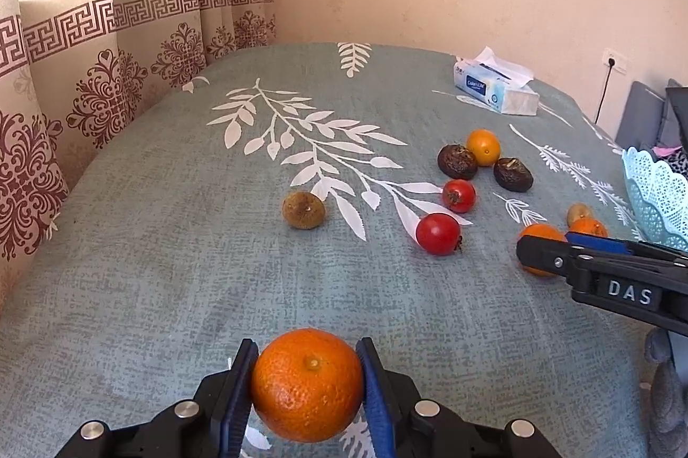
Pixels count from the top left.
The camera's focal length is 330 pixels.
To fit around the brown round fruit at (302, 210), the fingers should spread 2.8 centimeters.
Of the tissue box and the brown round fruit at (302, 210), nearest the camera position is the brown round fruit.
